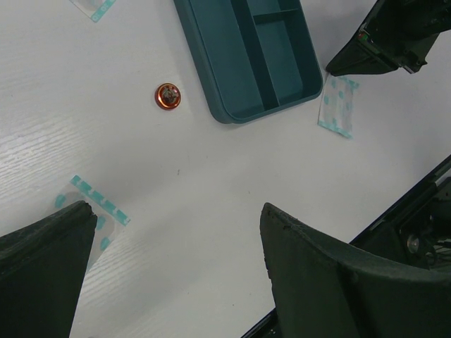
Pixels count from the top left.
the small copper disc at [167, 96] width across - 2.6 cm
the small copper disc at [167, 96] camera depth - 30.2 cm
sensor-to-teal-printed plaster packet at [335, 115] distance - 41.8 cm
